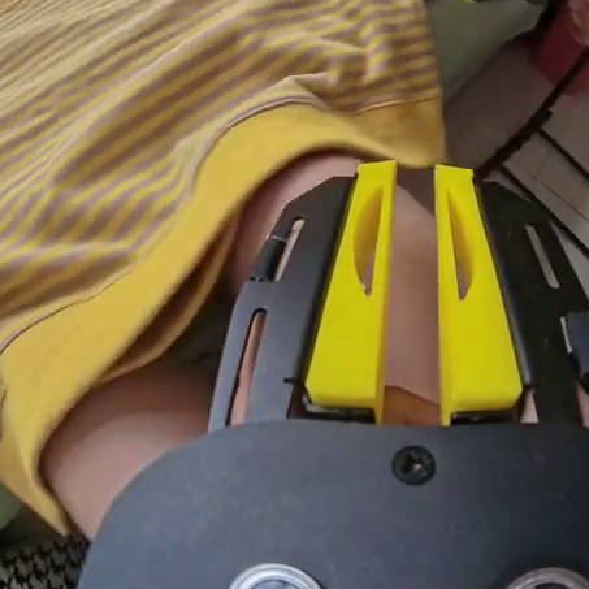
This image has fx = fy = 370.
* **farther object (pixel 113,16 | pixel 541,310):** Pixel 113,16.
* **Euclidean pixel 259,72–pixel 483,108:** 103 cm.
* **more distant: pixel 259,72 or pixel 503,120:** Pixel 503,120.
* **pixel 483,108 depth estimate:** 99 cm.
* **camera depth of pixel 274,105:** 26 cm.
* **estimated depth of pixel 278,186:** 23 cm.
